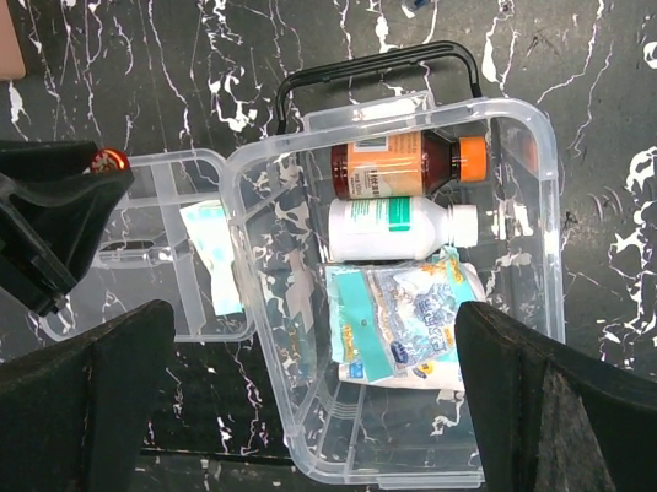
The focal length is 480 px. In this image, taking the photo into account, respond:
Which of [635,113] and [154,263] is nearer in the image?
[635,113]

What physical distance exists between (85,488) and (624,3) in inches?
14.25

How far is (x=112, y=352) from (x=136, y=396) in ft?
0.063

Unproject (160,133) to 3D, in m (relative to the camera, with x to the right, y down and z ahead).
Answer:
(-0.131, -0.088, 0.381)

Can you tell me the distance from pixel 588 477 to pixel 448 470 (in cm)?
23.9

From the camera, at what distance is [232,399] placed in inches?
17.80

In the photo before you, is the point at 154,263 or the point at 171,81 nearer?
the point at 171,81

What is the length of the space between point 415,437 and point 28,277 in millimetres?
267

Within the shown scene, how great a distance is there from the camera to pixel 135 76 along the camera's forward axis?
0.370 m

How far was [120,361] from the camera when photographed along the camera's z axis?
11.1 cm

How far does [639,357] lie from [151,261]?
39.9 cm

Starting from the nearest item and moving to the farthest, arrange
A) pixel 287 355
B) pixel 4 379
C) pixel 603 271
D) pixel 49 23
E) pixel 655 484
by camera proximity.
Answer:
pixel 655 484, pixel 4 379, pixel 287 355, pixel 603 271, pixel 49 23

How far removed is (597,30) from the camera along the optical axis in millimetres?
300

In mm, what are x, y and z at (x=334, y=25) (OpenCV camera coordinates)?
(4, -150, 331)

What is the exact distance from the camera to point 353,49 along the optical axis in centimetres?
33.4

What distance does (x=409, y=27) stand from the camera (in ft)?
1.055

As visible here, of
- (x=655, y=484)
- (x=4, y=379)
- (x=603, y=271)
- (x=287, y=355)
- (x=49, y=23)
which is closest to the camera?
(x=655, y=484)

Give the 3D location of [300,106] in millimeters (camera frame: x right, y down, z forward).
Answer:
(-20, -101, 353)

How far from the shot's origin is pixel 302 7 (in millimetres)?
331

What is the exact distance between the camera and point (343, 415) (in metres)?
0.350

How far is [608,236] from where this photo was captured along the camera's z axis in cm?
33.8

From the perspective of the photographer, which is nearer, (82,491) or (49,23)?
(82,491)
